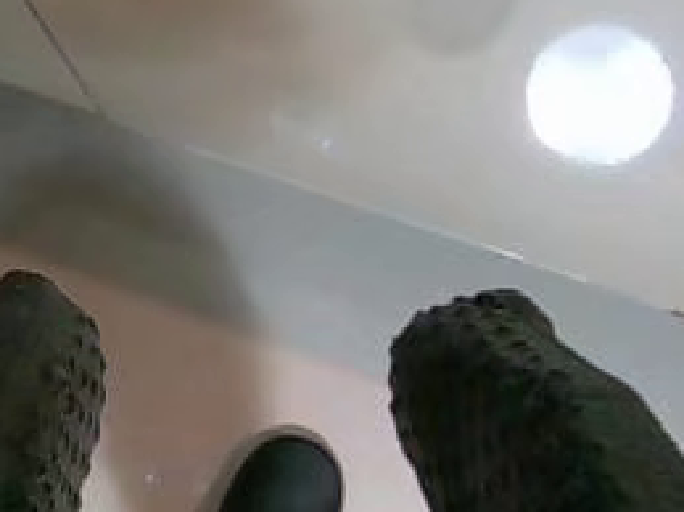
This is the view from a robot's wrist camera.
Of the point at 508,64 and the point at 606,484, nearest the camera position is the point at 606,484.
The segment joining the point at 508,64 and the point at 606,484 has a length of 11.9 inches.
The camera's distance to the point at 421,399 comes out to 4.0 inches.
From the lens, the point at 571,510 is about 2.8 inches away.
